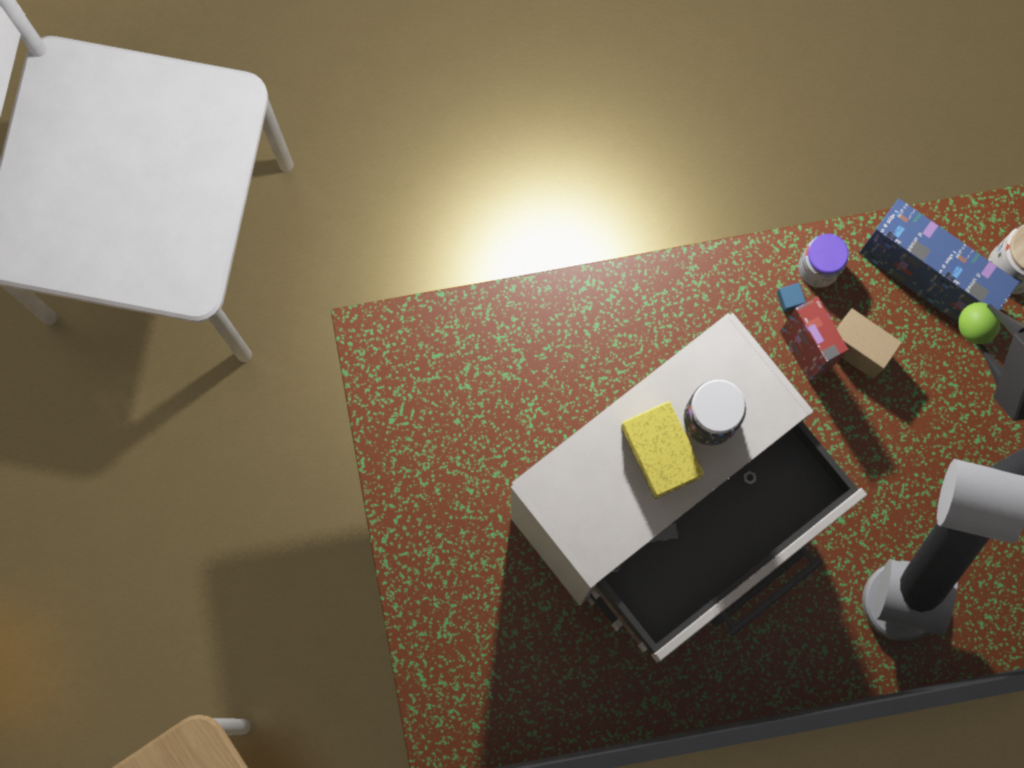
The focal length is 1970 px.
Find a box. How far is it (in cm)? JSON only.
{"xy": [866, 344], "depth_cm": 301.1}
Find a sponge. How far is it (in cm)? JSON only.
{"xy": [662, 450], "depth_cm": 262.1}
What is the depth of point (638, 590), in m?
2.705
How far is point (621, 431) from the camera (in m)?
2.662
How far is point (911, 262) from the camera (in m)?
3.009
